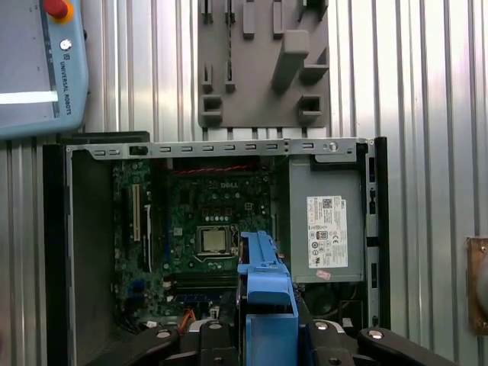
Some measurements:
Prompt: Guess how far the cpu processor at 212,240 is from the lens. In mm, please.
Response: 461 mm

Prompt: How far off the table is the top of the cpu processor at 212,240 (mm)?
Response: 22 mm

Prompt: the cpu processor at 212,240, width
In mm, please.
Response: 49 mm

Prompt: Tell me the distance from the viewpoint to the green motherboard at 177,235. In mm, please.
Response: 465 mm

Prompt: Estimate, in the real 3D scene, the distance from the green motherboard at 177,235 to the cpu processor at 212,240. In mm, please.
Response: 55 mm

